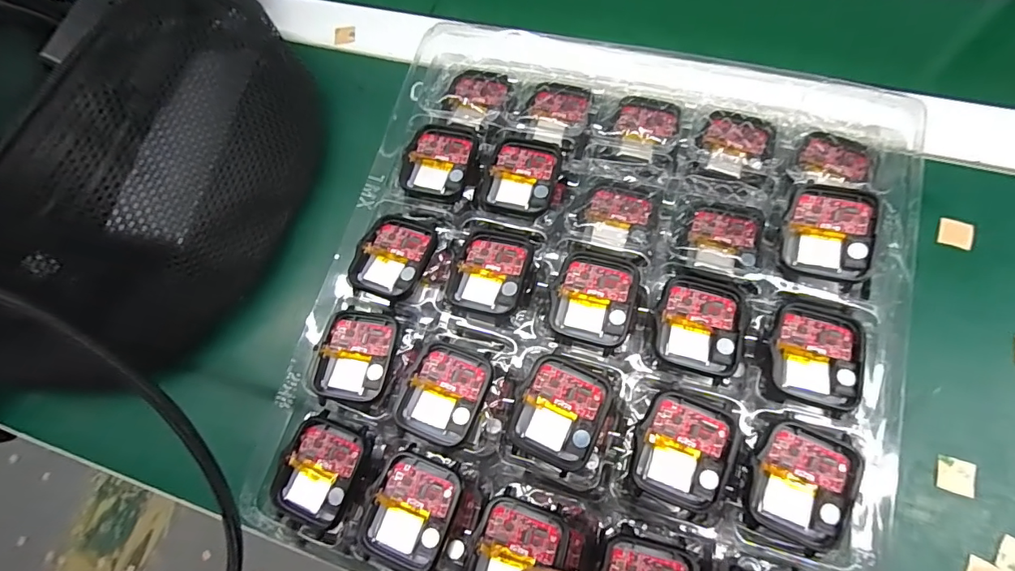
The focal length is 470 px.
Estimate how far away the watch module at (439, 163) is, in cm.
25.8
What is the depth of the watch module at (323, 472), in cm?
21.6
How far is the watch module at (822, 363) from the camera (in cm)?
20.5
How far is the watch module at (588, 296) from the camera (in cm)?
22.4
